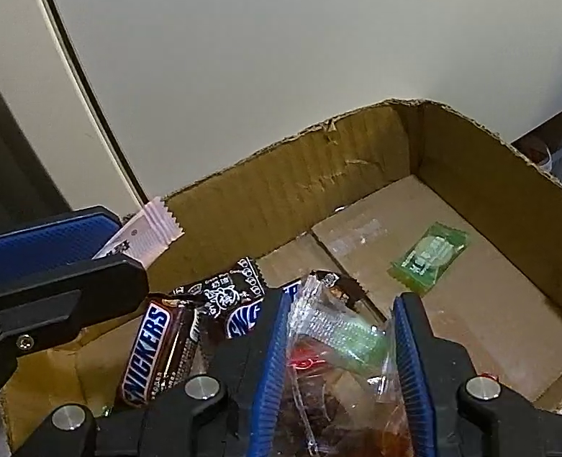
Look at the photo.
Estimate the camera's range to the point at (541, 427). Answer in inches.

Looks like 2.6 inches.

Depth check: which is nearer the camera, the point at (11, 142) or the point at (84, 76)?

That would be the point at (84, 76).

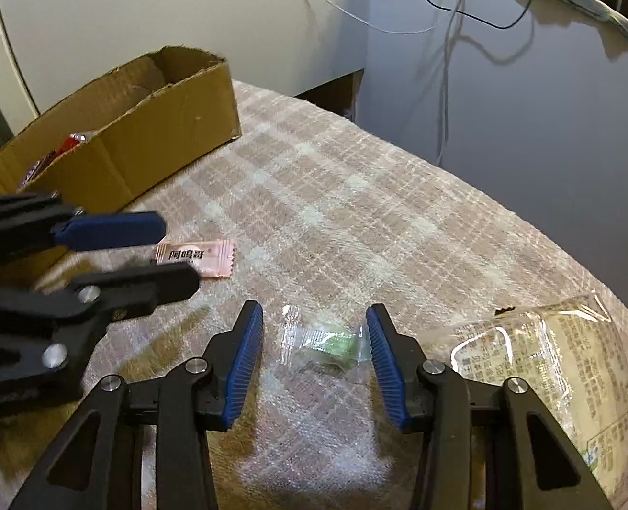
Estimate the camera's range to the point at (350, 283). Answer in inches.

Looks like 5.5 inches.

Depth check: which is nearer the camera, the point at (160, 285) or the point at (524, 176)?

That would be the point at (160, 285).

